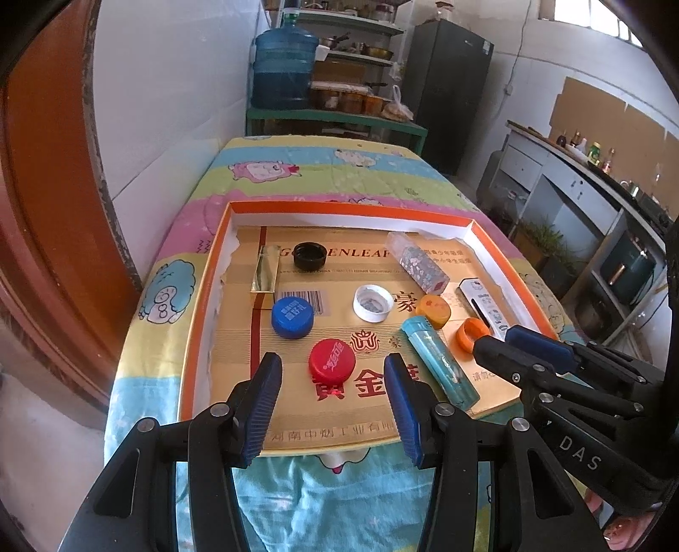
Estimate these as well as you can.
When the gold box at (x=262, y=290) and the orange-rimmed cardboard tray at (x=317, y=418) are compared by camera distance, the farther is the gold box.
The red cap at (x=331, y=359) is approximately 1.1 in in width.
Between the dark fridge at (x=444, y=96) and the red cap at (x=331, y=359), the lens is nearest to the red cap.
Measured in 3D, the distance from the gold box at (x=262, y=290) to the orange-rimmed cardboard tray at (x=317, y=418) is 3.8 in.
